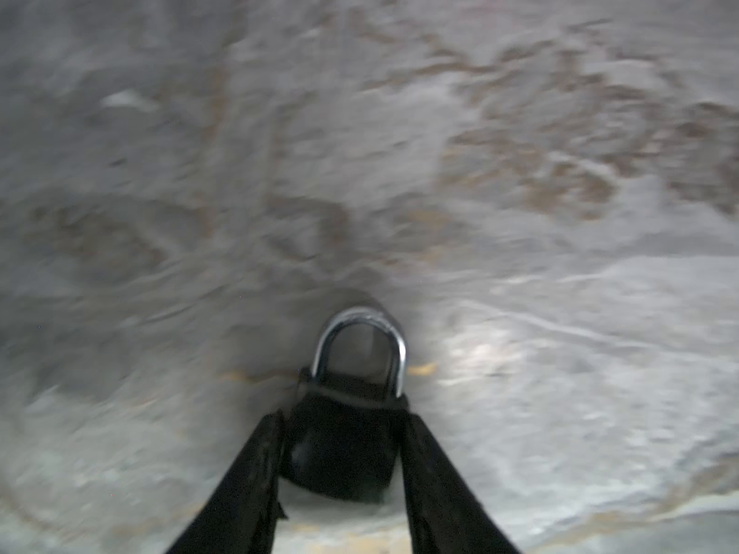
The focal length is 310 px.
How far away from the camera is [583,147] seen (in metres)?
0.091

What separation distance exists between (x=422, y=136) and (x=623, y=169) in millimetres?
58

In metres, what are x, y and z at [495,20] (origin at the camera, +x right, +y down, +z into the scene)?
(0.034, -0.065, 0.084)

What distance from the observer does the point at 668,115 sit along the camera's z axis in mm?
92

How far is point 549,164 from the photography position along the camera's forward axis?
0.300 ft

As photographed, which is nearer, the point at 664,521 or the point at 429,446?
the point at 429,446

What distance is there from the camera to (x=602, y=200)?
9.4 cm

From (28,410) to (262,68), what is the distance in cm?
12.2

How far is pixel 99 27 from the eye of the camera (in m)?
0.075

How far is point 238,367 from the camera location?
93 mm

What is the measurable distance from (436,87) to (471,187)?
28 mm

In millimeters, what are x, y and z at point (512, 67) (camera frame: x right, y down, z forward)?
(39, -54, 86)

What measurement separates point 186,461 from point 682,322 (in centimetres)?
15.6

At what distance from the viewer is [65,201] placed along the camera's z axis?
3.22 inches

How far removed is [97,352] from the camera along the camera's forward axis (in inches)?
3.51

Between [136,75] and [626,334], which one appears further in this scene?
[626,334]

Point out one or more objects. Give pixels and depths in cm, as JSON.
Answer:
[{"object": "silver shackle", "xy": [400, 358], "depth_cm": 9.5}]
